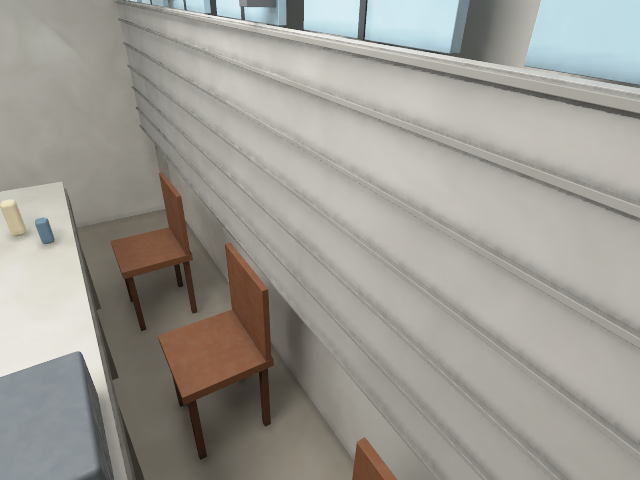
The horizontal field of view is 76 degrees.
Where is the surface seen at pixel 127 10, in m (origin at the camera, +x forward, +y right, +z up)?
(2.914, -1.370, 1.634)

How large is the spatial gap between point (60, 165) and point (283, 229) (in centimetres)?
316.1

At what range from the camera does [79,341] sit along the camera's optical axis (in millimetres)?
1587

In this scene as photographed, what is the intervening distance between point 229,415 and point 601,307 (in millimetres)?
2122

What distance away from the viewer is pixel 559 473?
737 mm

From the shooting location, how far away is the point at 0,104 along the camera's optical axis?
129.23 inches

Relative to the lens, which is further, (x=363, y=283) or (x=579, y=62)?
(x=363, y=283)

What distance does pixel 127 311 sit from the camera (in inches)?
118.37

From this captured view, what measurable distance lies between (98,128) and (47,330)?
2674 millimetres

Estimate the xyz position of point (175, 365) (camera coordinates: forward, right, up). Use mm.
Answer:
(1931, -682, -592)

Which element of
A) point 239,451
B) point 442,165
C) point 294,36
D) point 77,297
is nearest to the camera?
point 442,165

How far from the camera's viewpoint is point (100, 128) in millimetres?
3737

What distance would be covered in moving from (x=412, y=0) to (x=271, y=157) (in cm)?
75.1

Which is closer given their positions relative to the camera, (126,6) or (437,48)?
(437,48)

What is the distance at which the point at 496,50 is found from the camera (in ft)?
2.90

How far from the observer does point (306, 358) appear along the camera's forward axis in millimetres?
2298

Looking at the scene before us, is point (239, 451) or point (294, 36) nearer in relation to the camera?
point (294, 36)

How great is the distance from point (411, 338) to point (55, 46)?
374.7 centimetres

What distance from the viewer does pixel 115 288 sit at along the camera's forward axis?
10.601 feet

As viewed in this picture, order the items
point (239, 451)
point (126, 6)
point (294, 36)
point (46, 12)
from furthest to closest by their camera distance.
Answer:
point (46, 12) > point (126, 6) > point (239, 451) > point (294, 36)

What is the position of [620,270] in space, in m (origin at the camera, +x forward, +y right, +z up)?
(0.567, 0.416, -0.042)

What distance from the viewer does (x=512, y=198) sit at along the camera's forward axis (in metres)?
0.68

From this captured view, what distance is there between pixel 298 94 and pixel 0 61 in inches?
128.35
